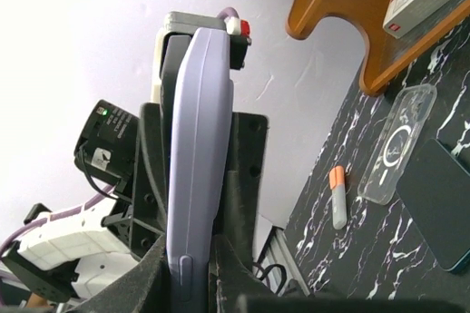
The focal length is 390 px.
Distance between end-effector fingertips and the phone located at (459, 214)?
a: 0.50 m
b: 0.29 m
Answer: b
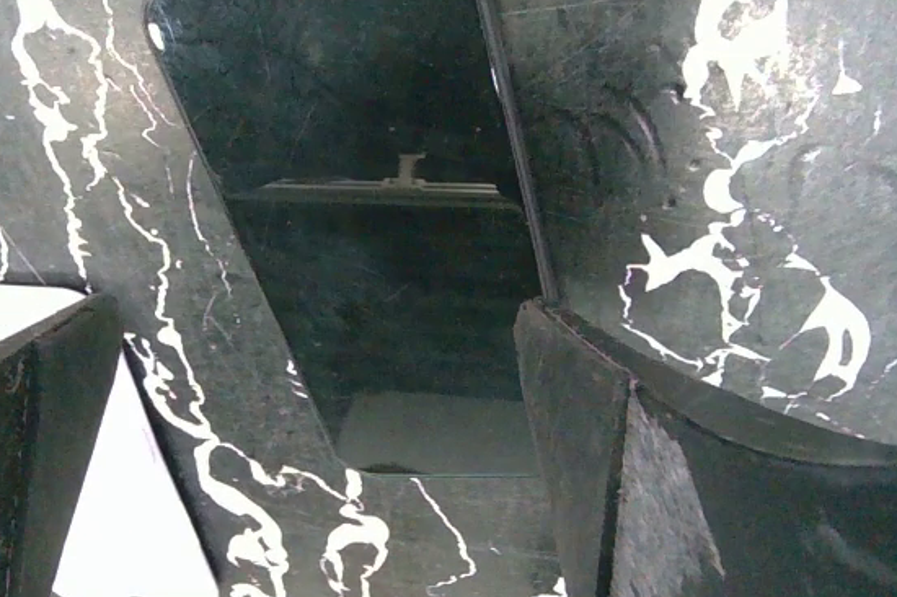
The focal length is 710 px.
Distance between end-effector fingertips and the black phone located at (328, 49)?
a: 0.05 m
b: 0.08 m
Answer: a
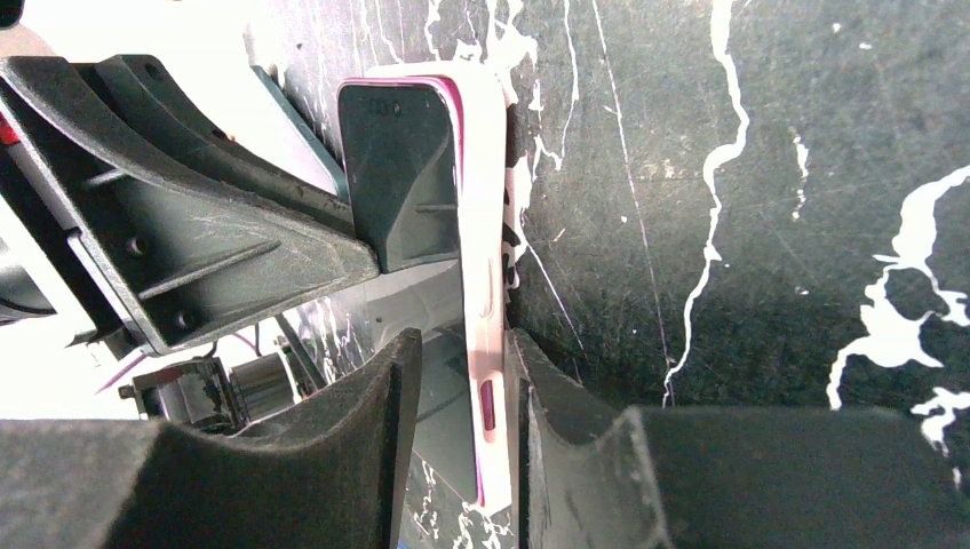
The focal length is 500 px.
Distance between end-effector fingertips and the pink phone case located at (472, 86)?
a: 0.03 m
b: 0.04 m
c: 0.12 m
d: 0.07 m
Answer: d
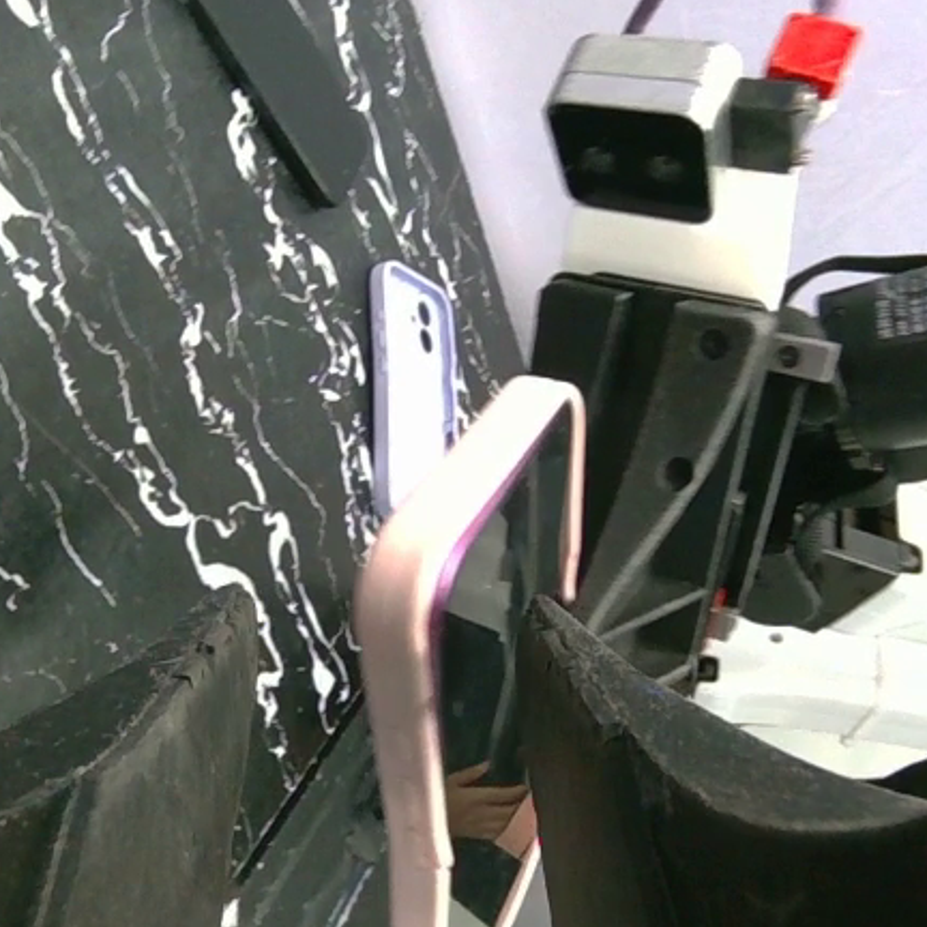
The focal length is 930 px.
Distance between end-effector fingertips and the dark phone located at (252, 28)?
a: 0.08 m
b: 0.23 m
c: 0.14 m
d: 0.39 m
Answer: d
